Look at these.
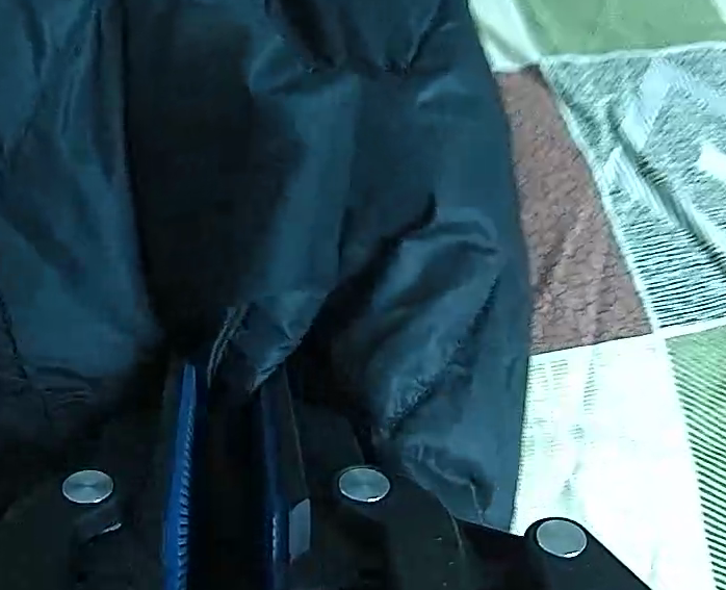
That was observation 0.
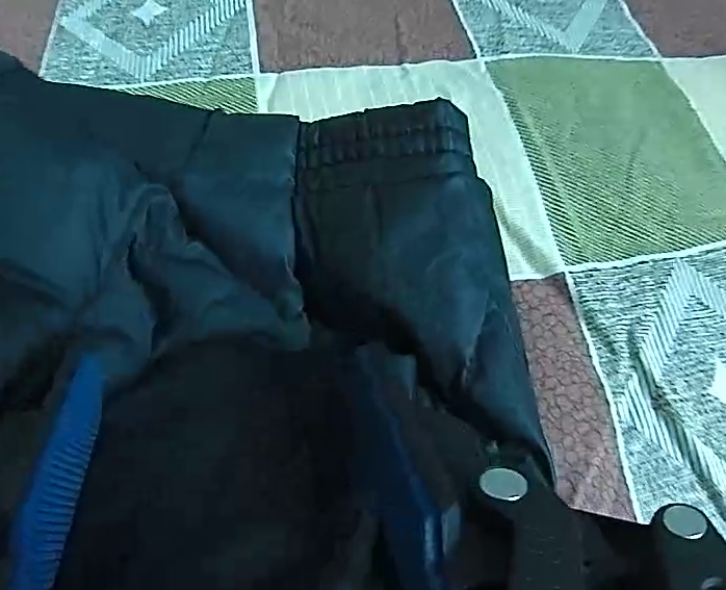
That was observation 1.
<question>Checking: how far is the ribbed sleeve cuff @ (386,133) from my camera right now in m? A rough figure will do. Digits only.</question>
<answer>0.15</answer>
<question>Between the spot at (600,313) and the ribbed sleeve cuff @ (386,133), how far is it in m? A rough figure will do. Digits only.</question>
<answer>0.10</answer>
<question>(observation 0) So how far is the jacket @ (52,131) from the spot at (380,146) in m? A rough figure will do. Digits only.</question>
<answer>0.07</answer>
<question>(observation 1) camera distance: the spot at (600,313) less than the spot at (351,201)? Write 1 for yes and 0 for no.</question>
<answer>0</answer>
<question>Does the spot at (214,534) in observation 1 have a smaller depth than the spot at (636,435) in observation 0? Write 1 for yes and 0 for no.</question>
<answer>1</answer>
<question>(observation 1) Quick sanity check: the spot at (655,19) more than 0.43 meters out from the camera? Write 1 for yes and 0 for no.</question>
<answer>0</answer>
